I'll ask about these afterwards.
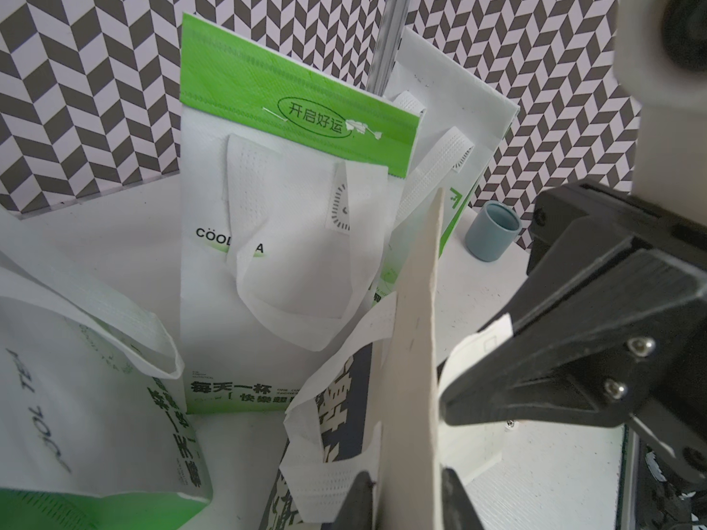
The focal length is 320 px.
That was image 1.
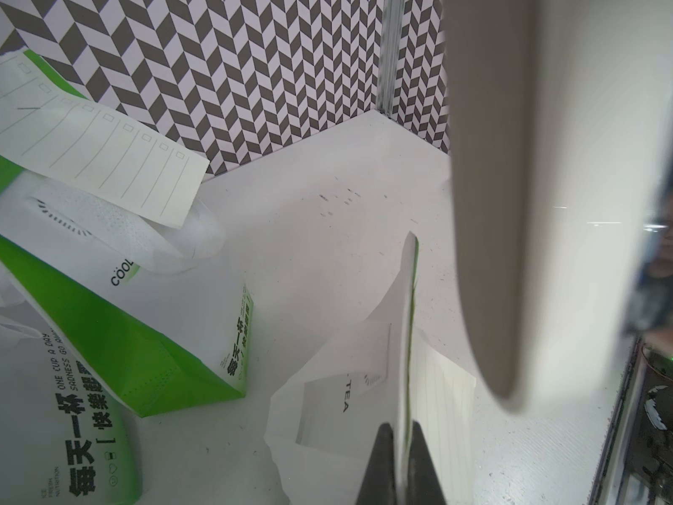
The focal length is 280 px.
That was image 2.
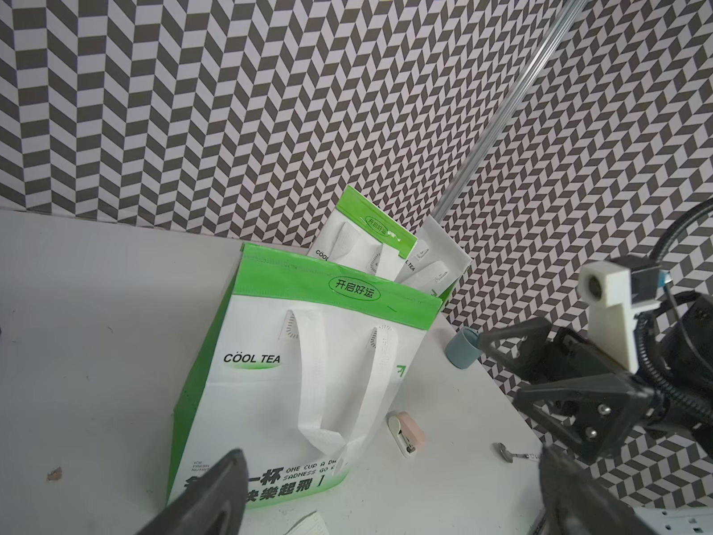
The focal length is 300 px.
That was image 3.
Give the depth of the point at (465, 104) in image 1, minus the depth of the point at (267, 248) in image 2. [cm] -18.5 cm.
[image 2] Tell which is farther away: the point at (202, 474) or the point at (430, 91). The point at (430, 91).
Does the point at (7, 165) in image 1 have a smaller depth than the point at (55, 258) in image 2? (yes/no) No.
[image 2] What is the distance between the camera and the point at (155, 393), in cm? 30.0 cm.
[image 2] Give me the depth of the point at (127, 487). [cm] 27.8 cm.
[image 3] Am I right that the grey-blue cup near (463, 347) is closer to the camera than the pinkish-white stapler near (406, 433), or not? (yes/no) No.
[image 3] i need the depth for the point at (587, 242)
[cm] 65.4 cm.
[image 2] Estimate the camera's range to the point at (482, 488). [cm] 26.5 cm.
